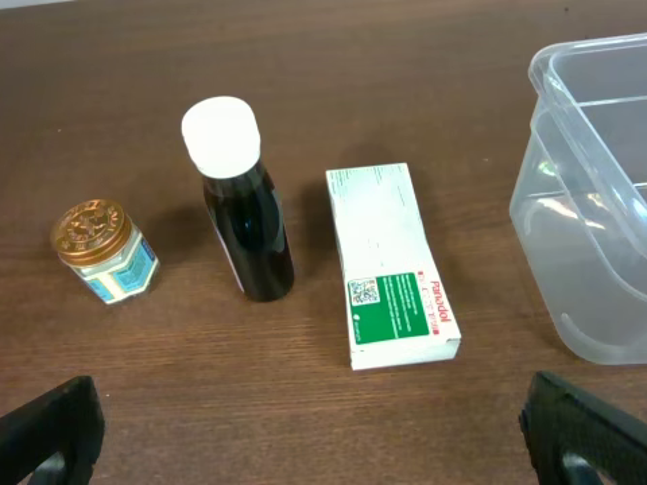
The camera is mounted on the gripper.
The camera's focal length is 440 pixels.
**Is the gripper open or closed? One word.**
Open

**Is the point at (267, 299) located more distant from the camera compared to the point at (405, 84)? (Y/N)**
N

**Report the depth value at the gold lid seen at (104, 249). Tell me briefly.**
The distance between the lens and the gold lid seen at (104, 249) is 22.3 cm.

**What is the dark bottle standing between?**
The dark bottle is between the small gold-lidded jar and the Panadol box.

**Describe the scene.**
A small jar with a gold lid, a dark bottle with a white cap and a white-and-green Panadol box sit on a dark brown wooden surface. A clear plastic bin is partly in view on the right. Two black gripper fingers show at the lower edges.

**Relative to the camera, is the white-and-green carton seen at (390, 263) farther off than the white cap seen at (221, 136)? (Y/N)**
Y

